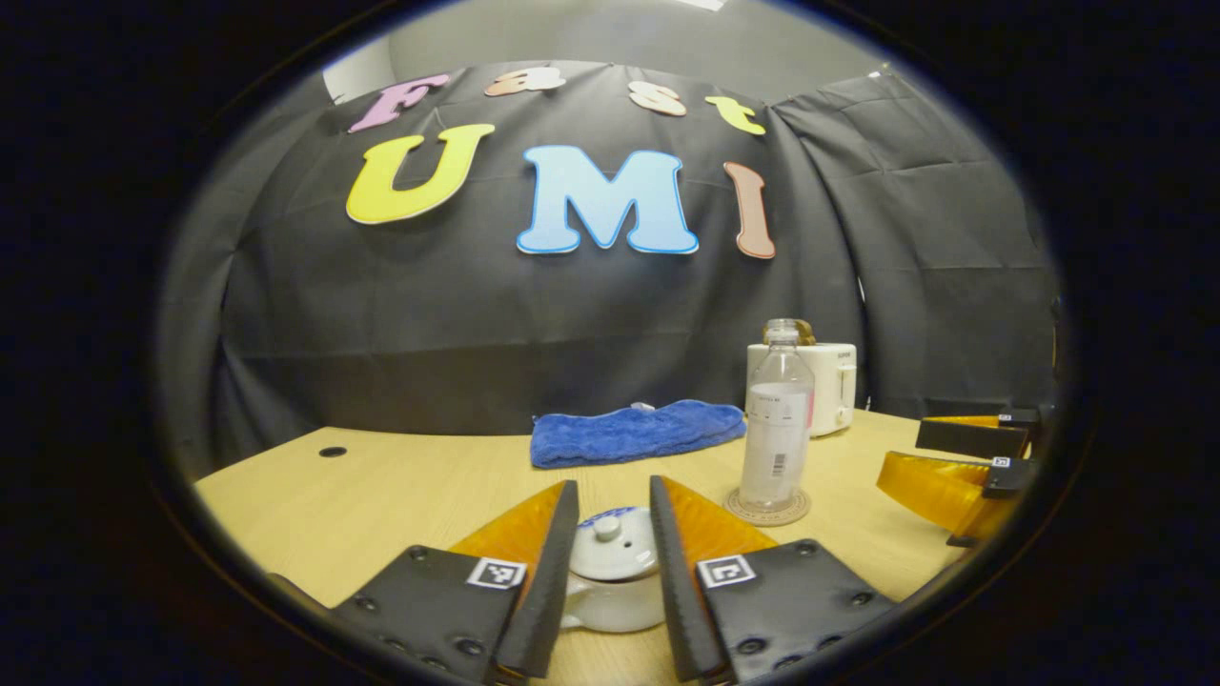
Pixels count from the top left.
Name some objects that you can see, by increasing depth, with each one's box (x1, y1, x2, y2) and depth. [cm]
clear bottle: [739, 319, 814, 512], 22.9 cm
round woven coaster: [724, 489, 810, 527], 23.2 cm
white toaster: [746, 343, 857, 436], 39.1 cm
blue towel: [530, 400, 745, 469], 49.8 cm
colourful letter cutout: [517, 146, 699, 254], 60.3 cm
colourful letter cutout: [723, 162, 776, 259], 67.6 cm

